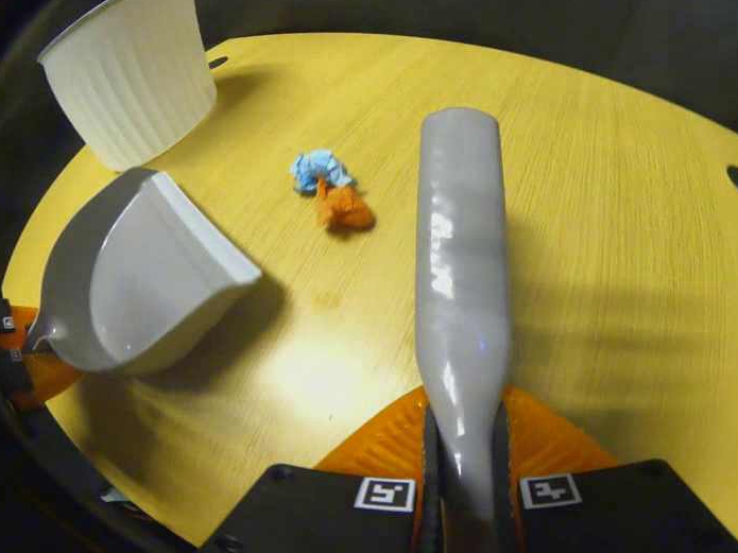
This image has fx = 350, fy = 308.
Operator: Along the viewing direction, how far away is pixel [486, 372]? A rough figure will do.
Robot: It's roughly 11 cm from the lens.
Operator: How far is pixel [364, 143] from where the picture was taken? A rough figure will do.
Robot: Around 28 cm.
Operator: What distance is the broom at [461, 261] from the camera at? A rough figure will do.
Robot: It's roughly 12 cm from the lens.
Operator: Between pixel [538, 325] and the broom at [461, 261], how far is it? A rough figure will do.
Robot: They're about 11 cm apart.
Operator: Estimate the camera's range to pixel [645, 286]. A rough figure will do.
Robot: Somewhere near 19 cm.
Operator: Say which is nearer to the lens: pixel [538, 325] or pixel [310, 150].
Robot: That's pixel [538, 325].
Operator: How much distance separates the camera from pixel [541, 363]? A rough figure will do.
Robot: That's 18 cm.
Operator: For this image, determine the depth of pixel [311, 306]. A rough figure will do.
Robot: Depth: 23 cm.
